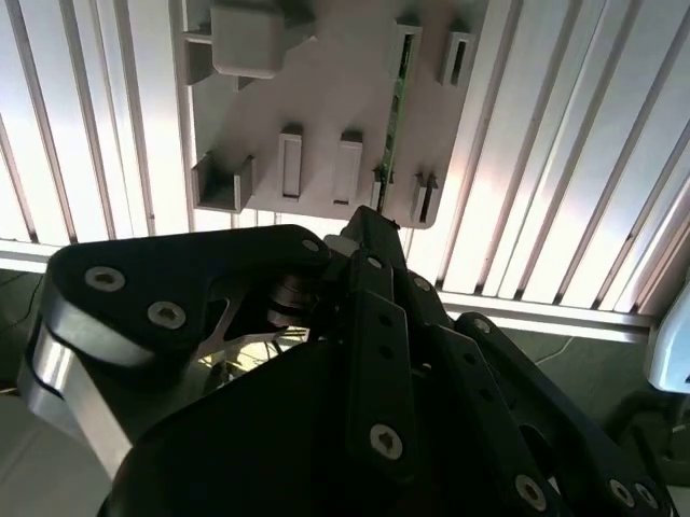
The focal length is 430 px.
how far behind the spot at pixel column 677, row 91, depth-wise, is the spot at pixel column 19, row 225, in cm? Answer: That's about 8.9 centimetres.
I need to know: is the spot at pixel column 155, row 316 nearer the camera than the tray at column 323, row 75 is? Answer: yes
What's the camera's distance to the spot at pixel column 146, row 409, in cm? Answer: Depth: 7.0 centimetres.
